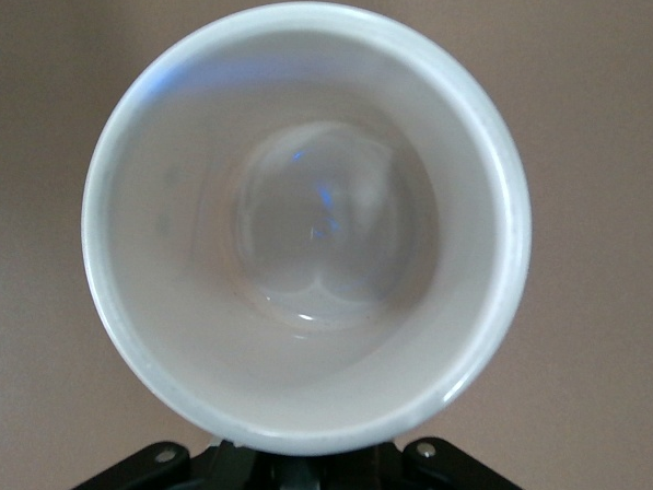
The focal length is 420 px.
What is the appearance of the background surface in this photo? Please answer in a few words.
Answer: Plain, brownish-beige surface
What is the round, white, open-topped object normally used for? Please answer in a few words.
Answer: Holding drinks
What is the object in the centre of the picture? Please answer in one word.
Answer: Cup
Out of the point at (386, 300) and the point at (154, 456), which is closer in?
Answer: point at (154, 456)
